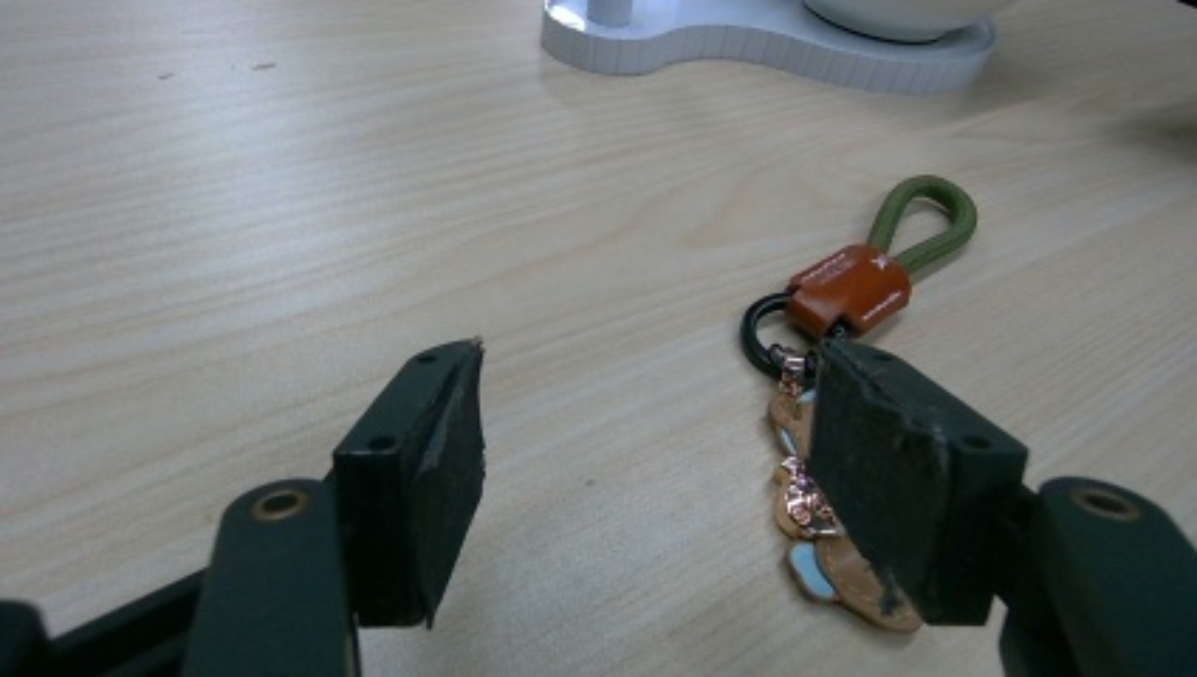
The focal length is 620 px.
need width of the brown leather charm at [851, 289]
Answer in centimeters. approximately 2 centimeters
